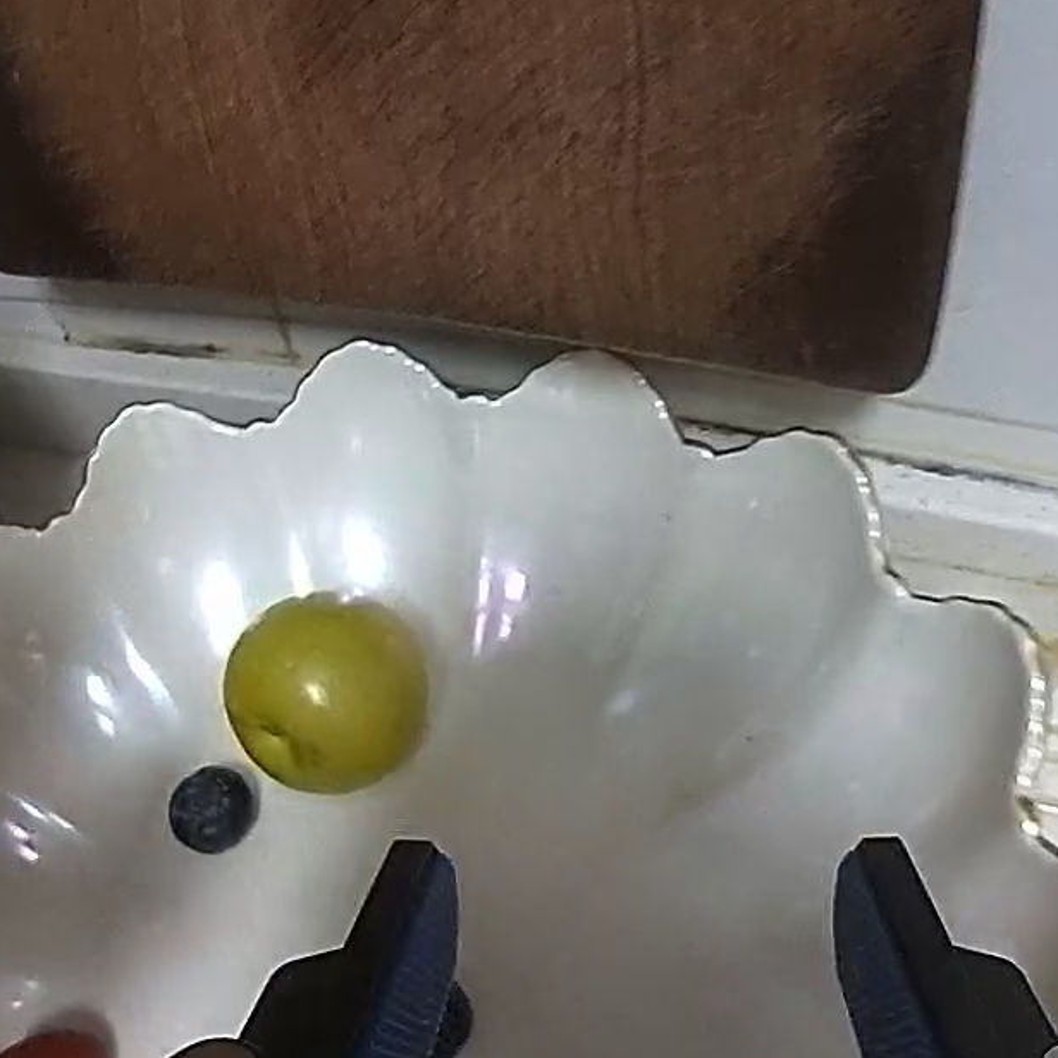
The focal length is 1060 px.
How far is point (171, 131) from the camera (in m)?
0.210
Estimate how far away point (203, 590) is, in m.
0.261
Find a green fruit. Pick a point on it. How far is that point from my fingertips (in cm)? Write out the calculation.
Where the fingertips would meet: pixel (650, 873), depth: about 12.9 cm
Green fruit: pixel (329, 682), depth: about 22.4 cm
Ahead = object depth - fingertip depth = 22.4 - 12.9 = 9.5 cm
Right of the fingertips: about -6.9 cm
Down from the fingertips: about -1.4 cm
Distance = sqrt(ahead^2 + right^2 + down^2) = sqrt(9.5^2 + (-6.9)^2 + (-1.4)^2) = 11.8 cm
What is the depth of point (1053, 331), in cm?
22.1
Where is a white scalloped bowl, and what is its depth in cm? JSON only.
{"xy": [682, 666], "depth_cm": 25.6}
